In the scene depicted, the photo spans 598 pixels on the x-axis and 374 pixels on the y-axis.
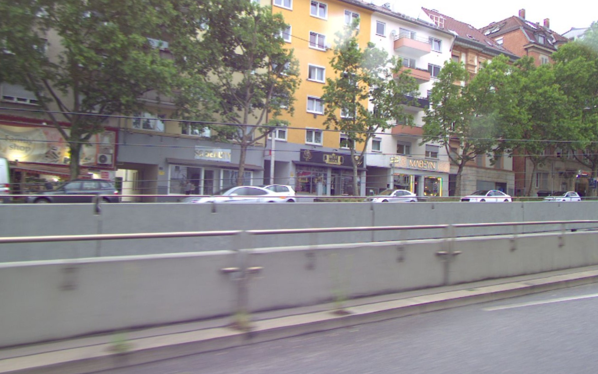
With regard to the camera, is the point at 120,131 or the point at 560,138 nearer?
the point at 120,131

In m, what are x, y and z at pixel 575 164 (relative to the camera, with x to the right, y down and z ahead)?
(36.63, -2.84, 62.21)

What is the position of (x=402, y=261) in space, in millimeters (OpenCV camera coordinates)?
(1441, 1007, 6406)

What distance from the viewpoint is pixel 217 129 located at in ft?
96.2

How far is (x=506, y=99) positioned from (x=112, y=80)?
32056mm

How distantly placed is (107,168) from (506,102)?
32.4m

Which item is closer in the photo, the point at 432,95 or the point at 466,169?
the point at 432,95

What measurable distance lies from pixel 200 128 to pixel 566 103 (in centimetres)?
3593

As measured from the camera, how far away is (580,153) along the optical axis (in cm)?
5582

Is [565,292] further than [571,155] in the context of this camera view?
No

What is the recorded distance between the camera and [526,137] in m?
42.9

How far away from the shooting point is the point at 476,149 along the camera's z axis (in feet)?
147

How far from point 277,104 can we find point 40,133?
52.7ft

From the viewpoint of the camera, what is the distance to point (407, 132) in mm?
45630

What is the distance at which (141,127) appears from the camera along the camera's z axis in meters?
32.3

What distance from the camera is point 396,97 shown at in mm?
38357

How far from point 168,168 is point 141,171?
17.6ft

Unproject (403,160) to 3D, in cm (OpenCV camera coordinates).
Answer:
(1034, -251, 4577)

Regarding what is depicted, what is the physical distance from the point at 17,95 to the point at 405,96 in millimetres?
28762

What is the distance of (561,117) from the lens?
43.3 metres

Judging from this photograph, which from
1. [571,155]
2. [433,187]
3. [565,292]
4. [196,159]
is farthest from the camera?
[571,155]

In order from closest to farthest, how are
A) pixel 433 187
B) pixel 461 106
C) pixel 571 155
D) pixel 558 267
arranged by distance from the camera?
pixel 558 267 < pixel 461 106 < pixel 433 187 < pixel 571 155

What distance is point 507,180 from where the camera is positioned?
5465 centimetres
